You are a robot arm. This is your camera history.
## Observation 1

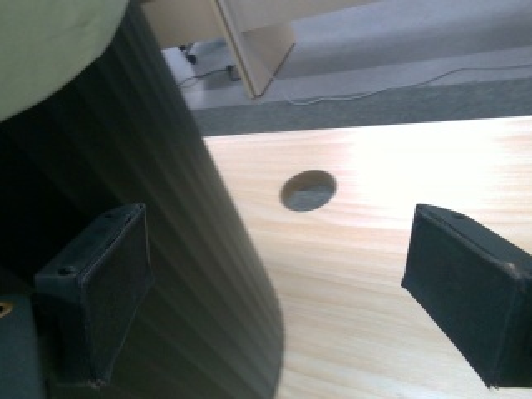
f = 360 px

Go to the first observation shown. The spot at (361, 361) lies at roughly 21 centimeters from the camera.
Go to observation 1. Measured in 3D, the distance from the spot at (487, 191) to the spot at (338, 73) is 157 centimeters.
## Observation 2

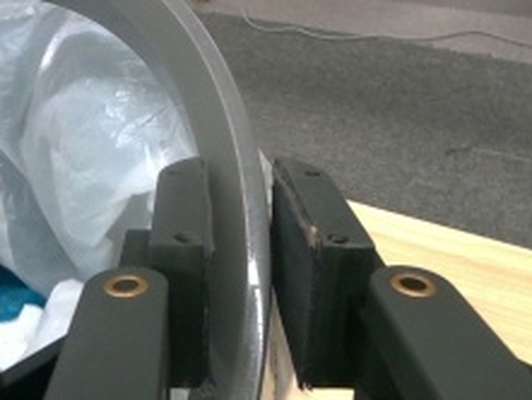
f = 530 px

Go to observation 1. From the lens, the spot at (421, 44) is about 165 centimeters away.
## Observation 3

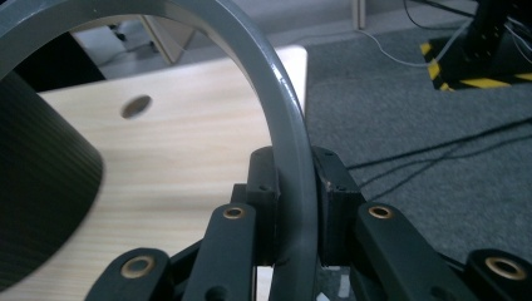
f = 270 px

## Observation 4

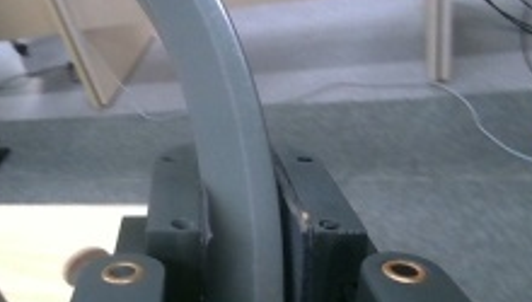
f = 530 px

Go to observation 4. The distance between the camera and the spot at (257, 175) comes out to 9 centimeters.
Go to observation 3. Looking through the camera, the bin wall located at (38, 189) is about 24 centimeters away.
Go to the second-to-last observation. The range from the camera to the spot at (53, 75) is 138 centimeters.
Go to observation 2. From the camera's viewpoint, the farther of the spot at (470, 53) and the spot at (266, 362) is the spot at (470, 53).
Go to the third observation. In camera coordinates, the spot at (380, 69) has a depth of 126 centimeters.
